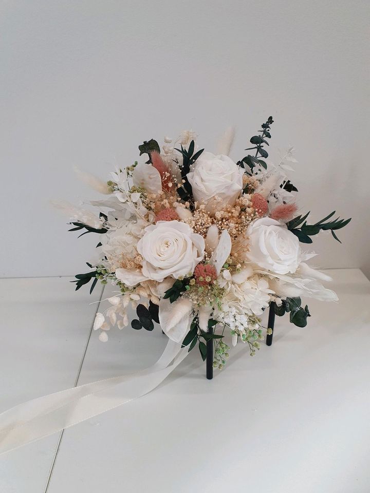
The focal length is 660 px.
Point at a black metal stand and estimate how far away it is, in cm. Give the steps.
Location: (209, 358)
Opposite edges: (209, 379), (210, 327)
Apparent size = √((210 - 209)² + (379 - 327)²) = 52 px
True size ≈ 5.2 cm
Depth = focal length · true size / apparent size = 660 · 5.2 / 52 = 66.0 cm
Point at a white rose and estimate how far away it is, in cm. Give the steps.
Location: (170, 250)
Opposite edges: (143, 258), (203, 240)
Apparent size = √((203 - 143)² + (258 - 240)²) = 63 px
True size ≈ 5.6 cm
Depth = focal length · true size / apparent size = 660 · 5.6 / 63 = 58.7 cm
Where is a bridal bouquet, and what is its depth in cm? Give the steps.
Location: (203, 244)
Opposite edges: (71, 229), (336, 238)
Apparent size = √((336 - 71)² + (238 - 229)²) = 265 px
True size ≈ 24.6 cm
Depth = focal length · true size / apparent size = 660 · 24.6 / 265 = 61.3 cm
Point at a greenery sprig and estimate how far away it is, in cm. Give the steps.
Location: (315, 228)
Opposite edges: (288, 229), (349, 222)
Apparent size = √((349 - 288)² + (229 - 222)²) = 61 px
True size ≈ 5.8 cm
Depth = focal length · true size / apparent size = 660 · 5.8 / 61 = 62.8 cm
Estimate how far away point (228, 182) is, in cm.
60.4
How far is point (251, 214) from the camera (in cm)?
61.9
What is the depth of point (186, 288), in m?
0.586
